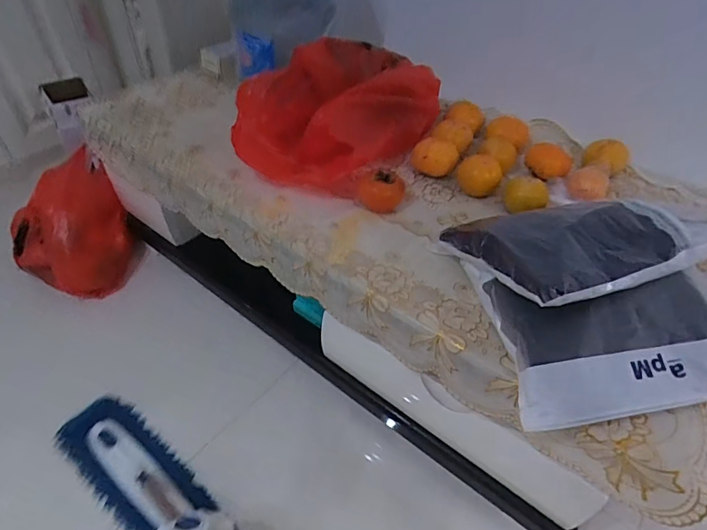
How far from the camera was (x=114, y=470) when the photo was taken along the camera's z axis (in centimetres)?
89.5

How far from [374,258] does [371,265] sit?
0.015 metres

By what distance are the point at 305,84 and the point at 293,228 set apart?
285 mm

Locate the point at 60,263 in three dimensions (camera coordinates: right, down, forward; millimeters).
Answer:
(-761, -3, 1181)

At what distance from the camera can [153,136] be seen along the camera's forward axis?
3.306ft

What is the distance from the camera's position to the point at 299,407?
1005mm

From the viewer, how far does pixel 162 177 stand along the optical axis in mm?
981

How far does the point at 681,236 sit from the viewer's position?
658 millimetres

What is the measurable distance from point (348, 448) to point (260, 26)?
95.6 cm

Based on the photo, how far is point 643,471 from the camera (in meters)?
0.566

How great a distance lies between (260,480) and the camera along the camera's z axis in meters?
0.915

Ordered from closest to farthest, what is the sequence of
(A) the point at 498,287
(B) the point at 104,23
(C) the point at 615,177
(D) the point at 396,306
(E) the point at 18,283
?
(A) the point at 498,287, (D) the point at 396,306, (C) the point at 615,177, (E) the point at 18,283, (B) the point at 104,23

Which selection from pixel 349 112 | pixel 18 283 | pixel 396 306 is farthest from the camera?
pixel 18 283

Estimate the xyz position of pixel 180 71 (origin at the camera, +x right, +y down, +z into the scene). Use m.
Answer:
(-0.502, -0.560, 1.318)

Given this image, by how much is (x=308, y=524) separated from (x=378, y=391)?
0.930 feet

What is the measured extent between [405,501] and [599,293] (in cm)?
57.7

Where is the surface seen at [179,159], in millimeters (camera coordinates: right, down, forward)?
(-360, -219, 941)

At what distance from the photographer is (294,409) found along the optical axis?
100.3cm

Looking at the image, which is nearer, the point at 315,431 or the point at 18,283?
the point at 315,431

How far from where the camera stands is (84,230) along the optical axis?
118.8 centimetres

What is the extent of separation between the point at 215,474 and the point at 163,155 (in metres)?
0.669

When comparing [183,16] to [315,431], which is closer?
[315,431]
